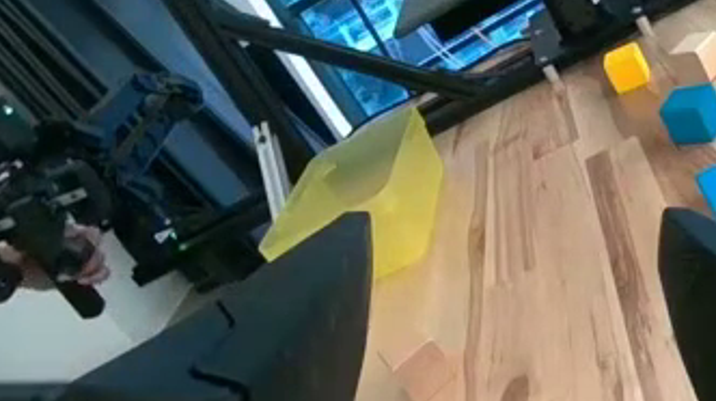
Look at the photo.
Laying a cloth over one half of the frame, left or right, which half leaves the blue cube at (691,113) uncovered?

left

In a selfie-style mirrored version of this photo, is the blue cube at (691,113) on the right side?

no

